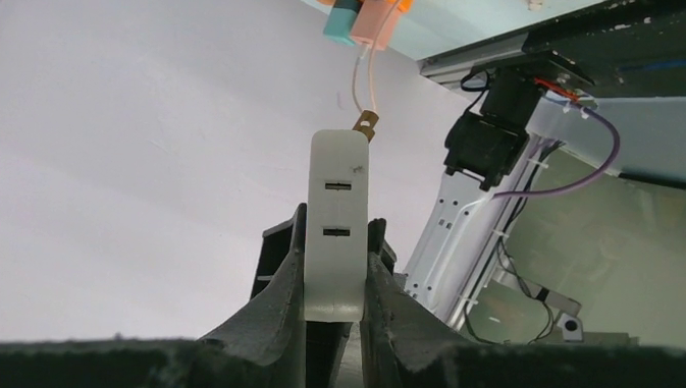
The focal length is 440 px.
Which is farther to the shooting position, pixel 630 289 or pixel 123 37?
pixel 630 289

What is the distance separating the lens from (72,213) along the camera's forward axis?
807mm

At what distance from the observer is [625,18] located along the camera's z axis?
1.122ft

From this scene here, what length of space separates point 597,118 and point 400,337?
0.602m

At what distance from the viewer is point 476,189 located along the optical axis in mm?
544

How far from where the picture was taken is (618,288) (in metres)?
2.440

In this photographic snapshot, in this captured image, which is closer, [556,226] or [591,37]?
[591,37]

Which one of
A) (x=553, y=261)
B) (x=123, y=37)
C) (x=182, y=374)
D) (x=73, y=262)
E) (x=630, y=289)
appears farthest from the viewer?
(x=553, y=261)

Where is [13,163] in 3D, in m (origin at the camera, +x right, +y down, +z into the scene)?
(-0.593, -0.055, 0.777)

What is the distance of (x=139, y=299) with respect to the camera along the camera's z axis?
2.801ft

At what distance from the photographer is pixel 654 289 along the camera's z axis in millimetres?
2293

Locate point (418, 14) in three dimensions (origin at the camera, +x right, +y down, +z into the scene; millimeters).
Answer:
(92, -219, 541)

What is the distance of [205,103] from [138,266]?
0.342 metres

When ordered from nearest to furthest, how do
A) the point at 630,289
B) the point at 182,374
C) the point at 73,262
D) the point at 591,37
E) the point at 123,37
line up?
the point at 182,374
the point at 591,37
the point at 123,37
the point at 73,262
the point at 630,289

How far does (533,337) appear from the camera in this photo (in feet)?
3.274

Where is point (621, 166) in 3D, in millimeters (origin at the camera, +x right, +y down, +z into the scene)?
(526, -52, 829)

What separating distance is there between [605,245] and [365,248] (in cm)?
289.3

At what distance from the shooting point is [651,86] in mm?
418

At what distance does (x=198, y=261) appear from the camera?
0.858m

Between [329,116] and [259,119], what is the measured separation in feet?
0.438

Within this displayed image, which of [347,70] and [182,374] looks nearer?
[182,374]

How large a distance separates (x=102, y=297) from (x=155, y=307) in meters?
0.101

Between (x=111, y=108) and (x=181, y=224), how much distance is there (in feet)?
0.803
